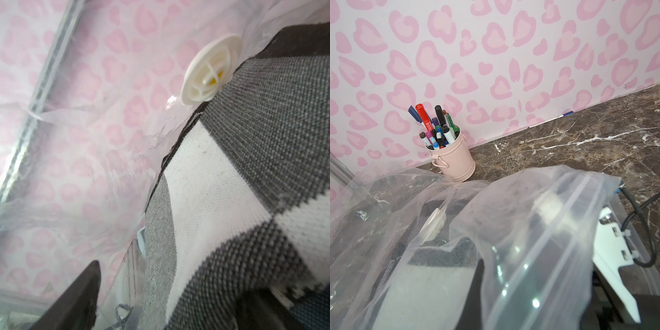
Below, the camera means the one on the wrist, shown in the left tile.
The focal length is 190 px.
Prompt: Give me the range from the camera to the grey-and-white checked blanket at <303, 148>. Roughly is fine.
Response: Roughly 95 millimetres.

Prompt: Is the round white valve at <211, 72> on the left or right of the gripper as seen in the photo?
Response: Right.

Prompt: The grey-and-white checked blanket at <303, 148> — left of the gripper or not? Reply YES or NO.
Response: NO.

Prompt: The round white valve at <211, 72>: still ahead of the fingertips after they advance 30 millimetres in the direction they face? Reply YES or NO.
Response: YES.

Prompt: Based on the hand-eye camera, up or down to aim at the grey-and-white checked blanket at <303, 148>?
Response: Up.

